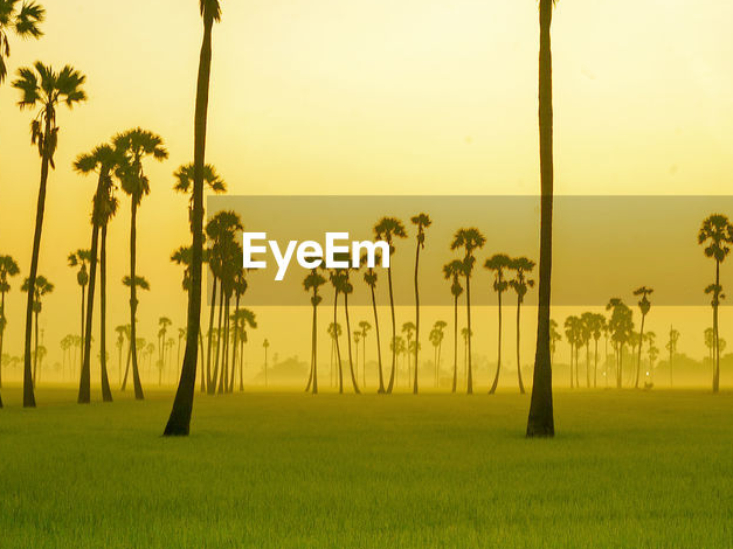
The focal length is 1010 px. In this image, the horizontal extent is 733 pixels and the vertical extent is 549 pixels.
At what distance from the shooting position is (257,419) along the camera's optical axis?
160ft

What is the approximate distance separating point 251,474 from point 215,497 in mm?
4158

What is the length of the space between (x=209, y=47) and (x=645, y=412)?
32.2 metres

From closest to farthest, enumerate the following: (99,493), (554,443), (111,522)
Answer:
(111,522), (99,493), (554,443)

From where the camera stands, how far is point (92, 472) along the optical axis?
2286 cm

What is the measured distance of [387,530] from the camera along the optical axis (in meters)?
14.1

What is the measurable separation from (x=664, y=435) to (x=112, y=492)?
2280 centimetres

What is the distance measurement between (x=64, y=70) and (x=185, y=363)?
28.5 m

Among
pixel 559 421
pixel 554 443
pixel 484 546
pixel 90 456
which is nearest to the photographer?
pixel 484 546

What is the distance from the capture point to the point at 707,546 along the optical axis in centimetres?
1245

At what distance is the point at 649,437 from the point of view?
114 feet

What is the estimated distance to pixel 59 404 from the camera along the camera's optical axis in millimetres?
65357

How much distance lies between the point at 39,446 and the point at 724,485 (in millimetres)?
19419

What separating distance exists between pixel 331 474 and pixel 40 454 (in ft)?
29.5

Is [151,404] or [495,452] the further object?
[151,404]

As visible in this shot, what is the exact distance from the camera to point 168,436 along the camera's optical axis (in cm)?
3576

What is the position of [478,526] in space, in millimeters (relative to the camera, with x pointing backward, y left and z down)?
(-14604, -1630, 3632)

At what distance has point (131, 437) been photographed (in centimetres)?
3495

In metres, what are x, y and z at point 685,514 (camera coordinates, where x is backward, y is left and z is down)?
(-15.56, -4.98, 3.74)

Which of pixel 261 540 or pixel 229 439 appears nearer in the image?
pixel 261 540

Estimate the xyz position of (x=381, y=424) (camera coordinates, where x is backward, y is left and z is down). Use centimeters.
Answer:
(-4453, -70, 657)

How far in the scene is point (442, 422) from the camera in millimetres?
46581

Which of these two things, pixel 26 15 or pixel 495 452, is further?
pixel 26 15
